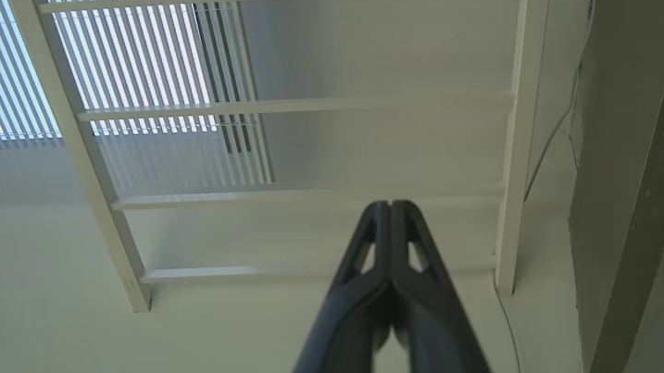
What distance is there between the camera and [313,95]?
3.472 ft

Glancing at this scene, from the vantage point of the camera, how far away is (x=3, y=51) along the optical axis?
3.697ft

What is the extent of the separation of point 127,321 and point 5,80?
2.205 feet

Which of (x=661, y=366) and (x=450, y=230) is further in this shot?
(x=450, y=230)

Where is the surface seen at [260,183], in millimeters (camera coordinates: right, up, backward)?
(-172, 6, -1128)

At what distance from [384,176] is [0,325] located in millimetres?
1017

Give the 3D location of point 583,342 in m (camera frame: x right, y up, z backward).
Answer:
(0.545, -0.341, -0.929)

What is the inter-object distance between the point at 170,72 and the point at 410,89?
51.1 cm

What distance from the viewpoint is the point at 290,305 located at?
107.0cm

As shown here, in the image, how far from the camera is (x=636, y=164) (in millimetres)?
697

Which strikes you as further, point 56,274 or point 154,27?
point 56,274

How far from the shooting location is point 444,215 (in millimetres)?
1047

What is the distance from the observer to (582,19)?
0.876 meters

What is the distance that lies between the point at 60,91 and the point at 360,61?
0.586 metres

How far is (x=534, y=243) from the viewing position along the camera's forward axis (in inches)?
39.68

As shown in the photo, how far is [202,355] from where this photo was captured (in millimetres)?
1067

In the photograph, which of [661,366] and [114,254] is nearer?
[661,366]

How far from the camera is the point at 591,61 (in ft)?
2.795

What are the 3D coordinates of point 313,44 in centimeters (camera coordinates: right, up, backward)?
(-3.9, 31.3, -100.1)

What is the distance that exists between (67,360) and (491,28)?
1.236 metres

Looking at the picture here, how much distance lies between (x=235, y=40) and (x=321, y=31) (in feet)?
0.662
